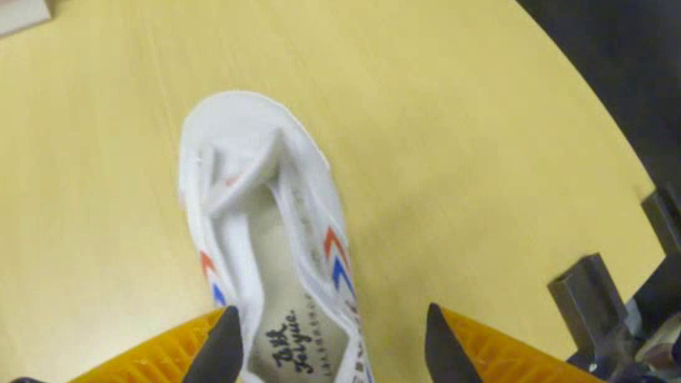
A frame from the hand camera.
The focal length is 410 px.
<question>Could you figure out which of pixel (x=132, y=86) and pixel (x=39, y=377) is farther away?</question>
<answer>pixel (x=132, y=86)</answer>
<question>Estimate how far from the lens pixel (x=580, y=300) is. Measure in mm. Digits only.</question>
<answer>264</answer>
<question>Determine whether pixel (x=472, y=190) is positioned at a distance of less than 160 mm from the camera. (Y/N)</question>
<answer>N</answer>
